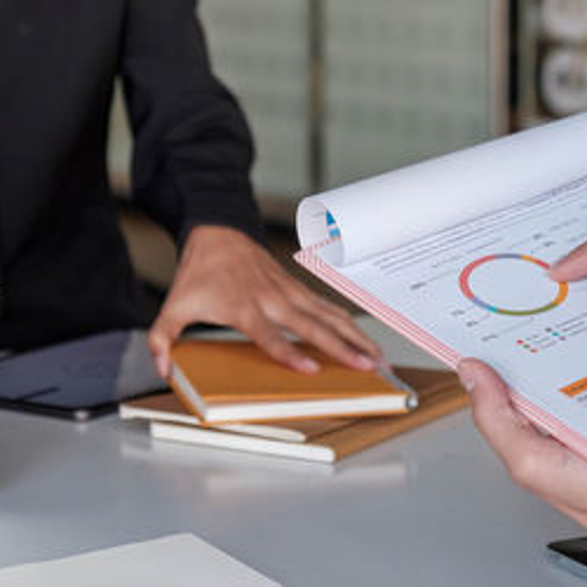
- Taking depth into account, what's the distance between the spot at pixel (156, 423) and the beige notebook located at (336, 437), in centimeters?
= 10.9
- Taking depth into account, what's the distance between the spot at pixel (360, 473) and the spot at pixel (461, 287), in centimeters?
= 21.7
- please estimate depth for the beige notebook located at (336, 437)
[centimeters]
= 124.6
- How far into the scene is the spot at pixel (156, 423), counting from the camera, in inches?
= 50.3
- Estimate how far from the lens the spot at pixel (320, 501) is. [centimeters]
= 117.1
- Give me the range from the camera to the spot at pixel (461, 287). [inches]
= 40.5
